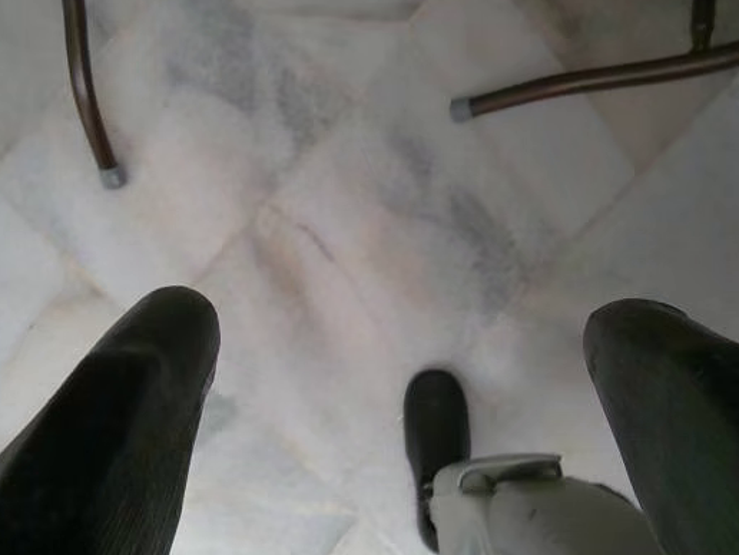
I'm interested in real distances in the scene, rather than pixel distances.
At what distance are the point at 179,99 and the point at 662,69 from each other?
1.614ft

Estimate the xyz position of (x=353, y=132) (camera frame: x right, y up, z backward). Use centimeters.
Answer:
(-1.9, 16.1, -65.6)

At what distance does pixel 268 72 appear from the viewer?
66.4cm

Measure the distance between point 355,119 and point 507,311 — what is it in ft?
0.89

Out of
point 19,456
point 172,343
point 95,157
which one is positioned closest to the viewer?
point 19,456

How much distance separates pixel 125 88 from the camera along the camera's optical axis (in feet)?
2.19

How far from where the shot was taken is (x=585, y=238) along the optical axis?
63.9 cm

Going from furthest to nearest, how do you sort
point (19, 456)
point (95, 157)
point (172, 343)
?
point (95, 157) > point (172, 343) > point (19, 456)

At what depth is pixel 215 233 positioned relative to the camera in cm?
65.3

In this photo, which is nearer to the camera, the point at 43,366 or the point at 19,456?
the point at 19,456

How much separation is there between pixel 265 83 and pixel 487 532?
0.53 m

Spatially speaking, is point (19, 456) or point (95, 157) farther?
point (95, 157)

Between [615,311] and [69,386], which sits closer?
[69,386]

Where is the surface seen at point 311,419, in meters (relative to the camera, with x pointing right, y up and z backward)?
(-0.063, -0.155, -0.633)

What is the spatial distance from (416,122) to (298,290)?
0.746 feet

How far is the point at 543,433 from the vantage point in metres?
0.63

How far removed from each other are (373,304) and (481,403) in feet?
0.52

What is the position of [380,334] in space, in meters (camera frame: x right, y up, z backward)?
(0.012, -0.063, -0.638)

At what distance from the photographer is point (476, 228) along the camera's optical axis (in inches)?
25.34

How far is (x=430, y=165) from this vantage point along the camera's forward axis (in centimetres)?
65.1

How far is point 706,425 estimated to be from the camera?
0.232 feet

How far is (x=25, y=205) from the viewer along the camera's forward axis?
0.66m

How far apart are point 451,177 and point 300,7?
259 mm
